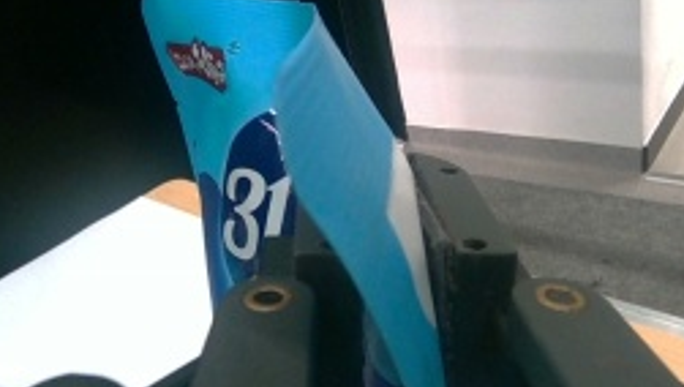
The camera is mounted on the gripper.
The distance from the camera to the point at [113, 235] is 0.61 meters.
From the viewpoint of this photo, the point at [628, 28] is 1.46 meters away.
Looking through the camera, the point at [31, 227] is about 1.33 meters away.
The distance from the camera to the point at [666, 137] is 1.75 meters.
Of the point at [1, 91] and the point at [636, 118], nearest the camera position is the point at [1, 91].
Taking depth into account, the point at [183, 295] and the point at [31, 227] are 1.02 meters apart.
